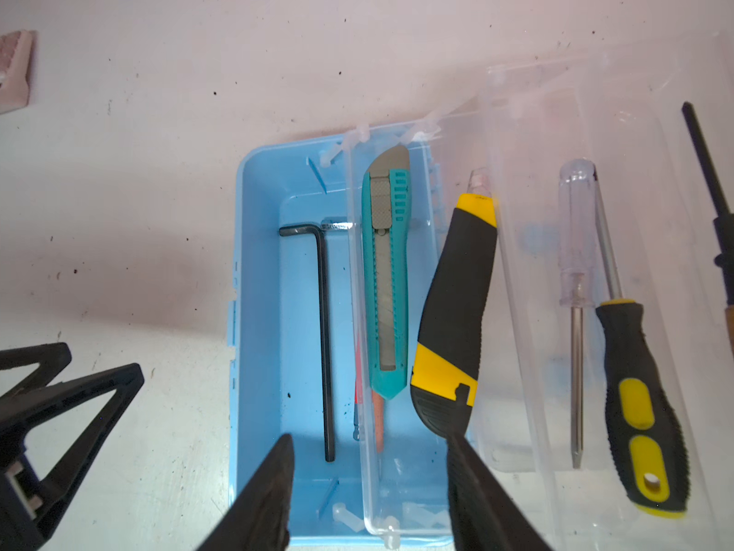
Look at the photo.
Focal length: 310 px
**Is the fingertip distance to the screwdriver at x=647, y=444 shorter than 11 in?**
Yes.

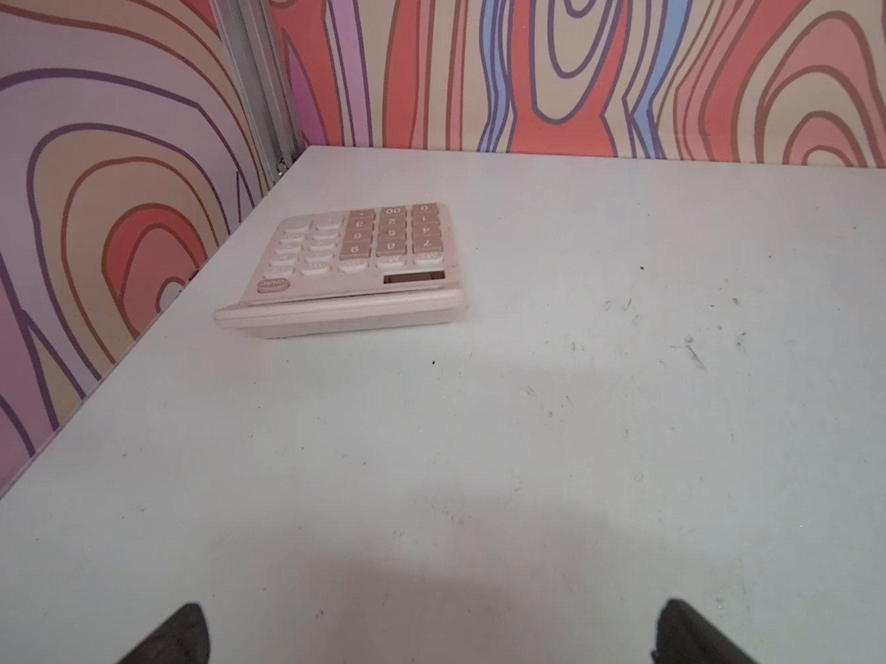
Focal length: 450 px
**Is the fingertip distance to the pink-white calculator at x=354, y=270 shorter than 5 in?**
No.

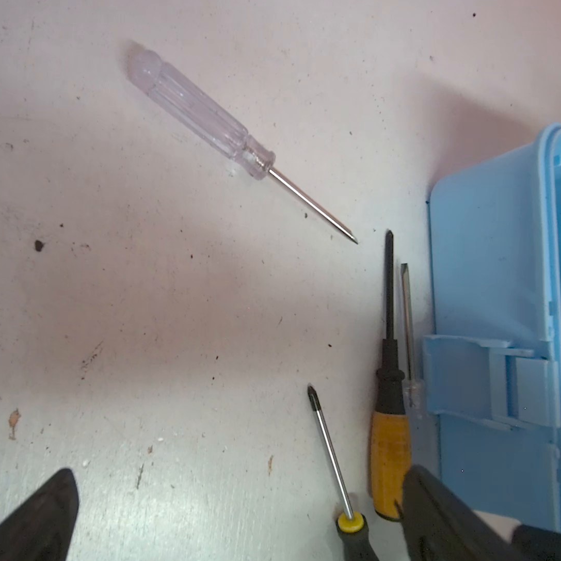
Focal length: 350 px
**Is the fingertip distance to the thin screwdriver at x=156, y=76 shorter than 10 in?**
Yes.

